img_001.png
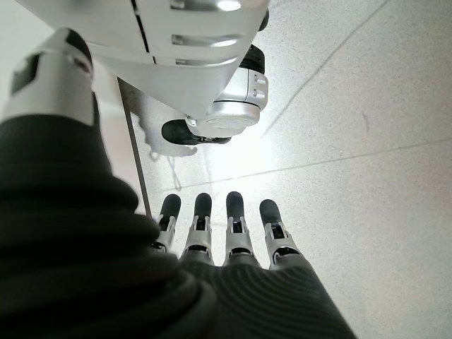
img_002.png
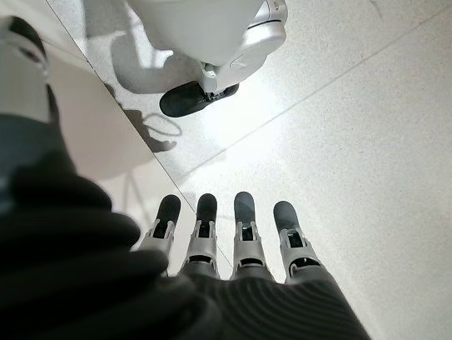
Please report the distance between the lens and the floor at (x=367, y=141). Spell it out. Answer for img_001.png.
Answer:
fifty-three centimetres
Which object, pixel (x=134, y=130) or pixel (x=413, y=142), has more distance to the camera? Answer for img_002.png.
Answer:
pixel (x=413, y=142)
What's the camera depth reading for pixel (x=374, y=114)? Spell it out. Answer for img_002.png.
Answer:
fifty-eight centimetres
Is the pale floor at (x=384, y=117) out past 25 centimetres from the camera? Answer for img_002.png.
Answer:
yep
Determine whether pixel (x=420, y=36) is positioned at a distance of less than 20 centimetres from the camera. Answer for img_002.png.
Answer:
nope
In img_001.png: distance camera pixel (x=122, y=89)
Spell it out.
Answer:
fifty-two centimetres
